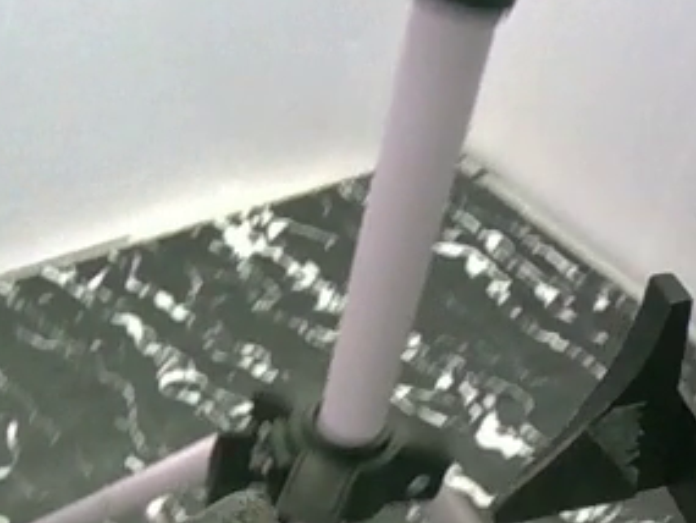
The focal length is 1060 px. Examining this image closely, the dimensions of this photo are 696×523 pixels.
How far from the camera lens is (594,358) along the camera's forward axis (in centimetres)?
81.3

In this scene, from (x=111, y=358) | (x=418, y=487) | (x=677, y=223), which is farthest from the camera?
(x=677, y=223)

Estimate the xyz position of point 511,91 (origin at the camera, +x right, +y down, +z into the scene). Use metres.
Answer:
(0.154, -0.157, 0.997)

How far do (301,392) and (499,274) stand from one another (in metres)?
0.577

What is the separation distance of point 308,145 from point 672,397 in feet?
1.862

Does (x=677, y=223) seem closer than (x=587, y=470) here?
No

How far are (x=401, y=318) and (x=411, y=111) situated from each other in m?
0.058

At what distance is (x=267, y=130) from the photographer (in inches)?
34.89

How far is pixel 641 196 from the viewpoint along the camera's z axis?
0.915 metres

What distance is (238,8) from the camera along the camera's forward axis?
2.637 ft

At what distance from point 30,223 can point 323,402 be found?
0.519m

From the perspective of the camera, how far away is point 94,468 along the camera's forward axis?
643mm

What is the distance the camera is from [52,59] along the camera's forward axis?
28.70 inches

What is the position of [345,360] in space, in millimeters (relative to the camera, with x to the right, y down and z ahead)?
(0, 27, 293)

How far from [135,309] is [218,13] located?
0.703 feet

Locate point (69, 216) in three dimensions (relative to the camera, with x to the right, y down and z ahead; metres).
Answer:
(-0.185, -0.028, 0.797)

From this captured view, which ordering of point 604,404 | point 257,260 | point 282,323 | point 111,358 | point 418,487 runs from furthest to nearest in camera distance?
1. point 257,260
2. point 282,323
3. point 111,358
4. point 604,404
5. point 418,487

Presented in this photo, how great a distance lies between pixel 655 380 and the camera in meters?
0.397

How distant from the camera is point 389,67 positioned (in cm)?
94.1

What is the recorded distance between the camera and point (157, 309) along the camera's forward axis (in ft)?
2.518

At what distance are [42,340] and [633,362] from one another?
1.438ft

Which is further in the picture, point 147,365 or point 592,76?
point 592,76

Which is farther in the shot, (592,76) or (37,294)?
(592,76)
